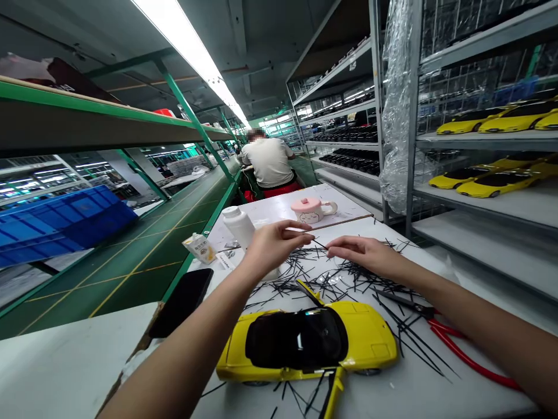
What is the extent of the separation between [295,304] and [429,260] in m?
0.996

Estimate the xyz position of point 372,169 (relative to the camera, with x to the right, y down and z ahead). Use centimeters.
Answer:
(70.6, -40.2, 137.7)

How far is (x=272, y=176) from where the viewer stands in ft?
5.660

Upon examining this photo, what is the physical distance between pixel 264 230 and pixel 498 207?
2.491ft

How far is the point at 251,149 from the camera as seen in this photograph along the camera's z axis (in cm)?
163.0

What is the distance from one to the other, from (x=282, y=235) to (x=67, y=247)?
1311 mm

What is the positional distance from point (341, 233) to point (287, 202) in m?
0.408

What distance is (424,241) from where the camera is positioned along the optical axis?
3.025 feet

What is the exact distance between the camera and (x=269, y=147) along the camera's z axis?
1.579 m

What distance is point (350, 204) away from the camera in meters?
0.687

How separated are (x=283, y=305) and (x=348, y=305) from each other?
5.04 inches

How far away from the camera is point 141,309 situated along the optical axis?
43.2cm

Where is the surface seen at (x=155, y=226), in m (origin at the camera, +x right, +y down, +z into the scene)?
(-0.728, 0.130, 1.108)

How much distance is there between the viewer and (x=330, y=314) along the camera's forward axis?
0.275 metres

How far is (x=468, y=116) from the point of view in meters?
0.577

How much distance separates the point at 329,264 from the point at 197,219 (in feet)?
2.778

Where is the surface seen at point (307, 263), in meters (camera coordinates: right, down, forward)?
(0.068, 0.170, 0.440)

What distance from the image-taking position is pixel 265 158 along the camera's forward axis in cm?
161.5
